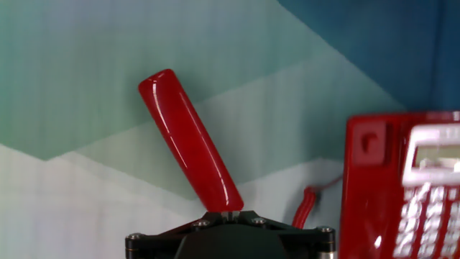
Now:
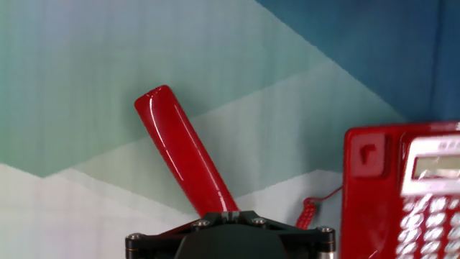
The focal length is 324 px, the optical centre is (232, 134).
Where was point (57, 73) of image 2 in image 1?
[62, 69]
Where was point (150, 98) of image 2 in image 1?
[153, 82]
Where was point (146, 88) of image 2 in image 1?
[150, 73]
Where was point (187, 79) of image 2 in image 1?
[188, 60]
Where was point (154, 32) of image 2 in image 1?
[149, 16]
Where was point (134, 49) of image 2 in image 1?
[132, 36]
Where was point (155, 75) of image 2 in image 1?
[156, 60]
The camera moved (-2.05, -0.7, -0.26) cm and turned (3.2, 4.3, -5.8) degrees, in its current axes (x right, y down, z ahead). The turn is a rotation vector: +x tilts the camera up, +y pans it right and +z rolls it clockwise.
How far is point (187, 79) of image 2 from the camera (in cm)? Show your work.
In image 1: (188, 60)
Lens distortion: small
With the camera's turn undone = (188, 60) rotated by (-3.2, -4.3, 5.8) degrees = (170, 73)
Shift in x = 170 − 187 = -17 px
Pixels from centre = 170 − 232 = -62 px
Depth = (focal length × move right − pixels from centre × move ahead) ÷ shift = (324 × (-2.05) − (-62) × (-0.26)) ÷ (-17) = (-664.2 − 16.12) ÷ (-17) = -680.32 ÷ (-17) = 40.0 cm
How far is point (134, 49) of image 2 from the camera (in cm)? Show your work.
In image 1: (132, 36)
Lens distortion: small
With the camera's turn undone = (132, 36) rotated by (-3.2, -4.3, 5.8) degrees = (116, 42)
Shift in x = 116 − 134 = -18 px
Pixels from centre = 116 − 232 = -116 px
Depth = (focal length × move right − pixels from centre × move ahead) ÷ shift = (324 × (-2.05) − (-116) × (-0.26)) ÷ (-18) = (-664.2 − 30.16) ÷ (-18) = -694.36 ÷ (-18) = 38.6 cm
